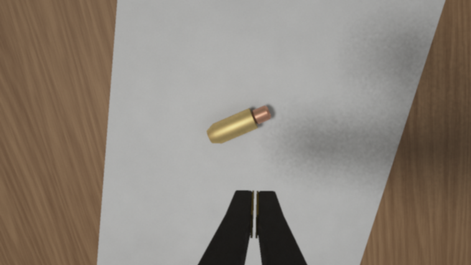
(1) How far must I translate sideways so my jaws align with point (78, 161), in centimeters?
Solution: 16 centimeters to the left
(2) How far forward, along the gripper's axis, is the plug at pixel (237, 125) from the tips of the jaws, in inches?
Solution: 5 inches
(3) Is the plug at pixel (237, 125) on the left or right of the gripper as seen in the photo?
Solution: Left
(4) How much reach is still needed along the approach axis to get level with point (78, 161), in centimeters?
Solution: 13 centimeters
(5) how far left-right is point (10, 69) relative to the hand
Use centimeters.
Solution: 20 centimeters to the left
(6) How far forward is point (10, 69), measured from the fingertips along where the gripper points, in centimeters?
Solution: 13 centimeters
